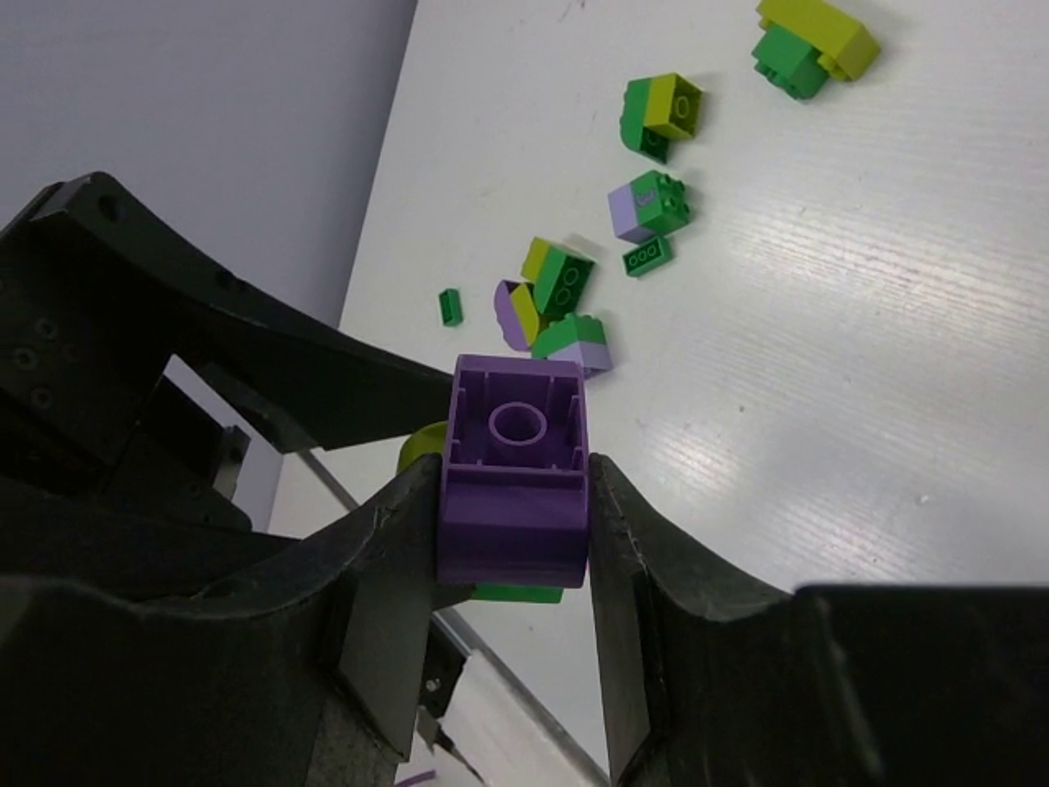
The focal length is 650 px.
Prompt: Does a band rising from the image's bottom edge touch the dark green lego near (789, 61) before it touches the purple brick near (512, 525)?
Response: no

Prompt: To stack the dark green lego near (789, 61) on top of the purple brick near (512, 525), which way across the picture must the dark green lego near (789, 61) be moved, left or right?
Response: left

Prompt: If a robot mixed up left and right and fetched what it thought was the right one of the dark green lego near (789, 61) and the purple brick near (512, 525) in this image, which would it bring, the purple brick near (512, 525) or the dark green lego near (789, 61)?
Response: the purple brick

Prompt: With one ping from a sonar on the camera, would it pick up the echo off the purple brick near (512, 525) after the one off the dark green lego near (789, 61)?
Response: no

